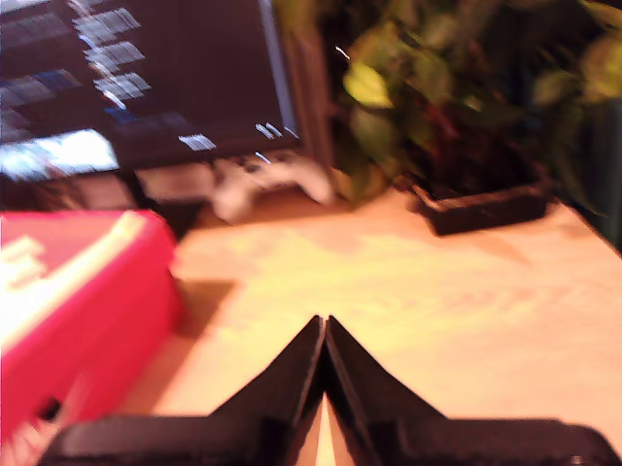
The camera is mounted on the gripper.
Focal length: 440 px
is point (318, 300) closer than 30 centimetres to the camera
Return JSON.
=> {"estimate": false}
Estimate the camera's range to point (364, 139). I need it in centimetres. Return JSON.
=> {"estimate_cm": 43.5}
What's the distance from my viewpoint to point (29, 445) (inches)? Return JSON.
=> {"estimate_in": 10.6}
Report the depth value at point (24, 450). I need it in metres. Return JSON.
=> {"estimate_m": 0.265}
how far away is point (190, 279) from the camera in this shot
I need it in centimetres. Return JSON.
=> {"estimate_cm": 48.8}
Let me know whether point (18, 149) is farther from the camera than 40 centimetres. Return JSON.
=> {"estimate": true}
